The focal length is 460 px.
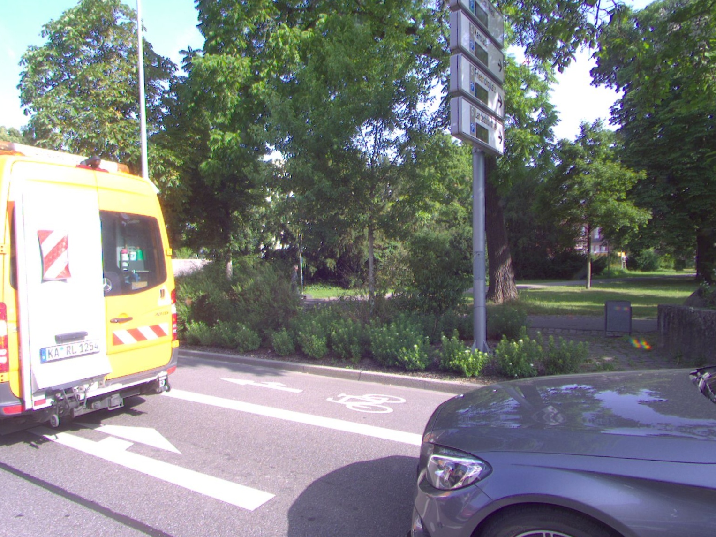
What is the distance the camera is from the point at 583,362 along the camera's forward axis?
6.14 m

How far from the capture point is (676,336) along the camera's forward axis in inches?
288

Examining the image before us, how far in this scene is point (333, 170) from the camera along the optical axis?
380 inches

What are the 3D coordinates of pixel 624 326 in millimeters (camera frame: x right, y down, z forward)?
(5132, 1084, 9244)

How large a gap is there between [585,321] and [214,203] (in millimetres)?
17217

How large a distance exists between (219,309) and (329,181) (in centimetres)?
345

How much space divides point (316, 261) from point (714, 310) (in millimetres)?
23980

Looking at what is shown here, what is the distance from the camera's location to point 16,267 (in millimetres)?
3635

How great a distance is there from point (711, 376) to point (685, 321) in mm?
1040

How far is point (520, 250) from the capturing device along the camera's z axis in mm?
37478

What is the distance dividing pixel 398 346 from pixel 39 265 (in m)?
4.82

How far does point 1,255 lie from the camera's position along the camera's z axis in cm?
364

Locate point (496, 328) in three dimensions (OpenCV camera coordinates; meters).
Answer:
(2.64, 1.11, 9.02)

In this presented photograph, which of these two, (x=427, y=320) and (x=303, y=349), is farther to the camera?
(x=427, y=320)

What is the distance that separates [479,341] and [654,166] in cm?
3062

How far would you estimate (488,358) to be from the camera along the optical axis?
7.21 m

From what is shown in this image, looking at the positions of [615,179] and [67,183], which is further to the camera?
[615,179]

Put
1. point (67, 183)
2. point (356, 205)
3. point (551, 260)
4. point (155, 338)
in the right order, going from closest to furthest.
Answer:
point (67, 183), point (155, 338), point (356, 205), point (551, 260)

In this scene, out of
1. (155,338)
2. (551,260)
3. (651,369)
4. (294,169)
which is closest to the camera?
(155,338)

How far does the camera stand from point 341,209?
31.3ft

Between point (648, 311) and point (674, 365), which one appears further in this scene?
point (648, 311)

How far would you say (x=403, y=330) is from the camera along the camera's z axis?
767cm

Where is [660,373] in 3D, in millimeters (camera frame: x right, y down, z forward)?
(4036, 1358, 6432)
